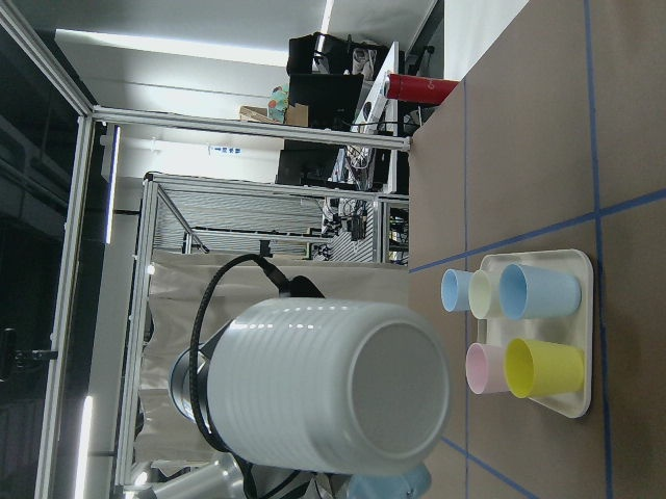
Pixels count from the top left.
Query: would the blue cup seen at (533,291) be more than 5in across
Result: no
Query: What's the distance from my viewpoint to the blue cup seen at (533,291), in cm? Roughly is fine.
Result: 61cm
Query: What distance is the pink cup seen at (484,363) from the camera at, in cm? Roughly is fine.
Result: 73cm
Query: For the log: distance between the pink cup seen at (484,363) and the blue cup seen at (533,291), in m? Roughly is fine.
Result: 0.18m
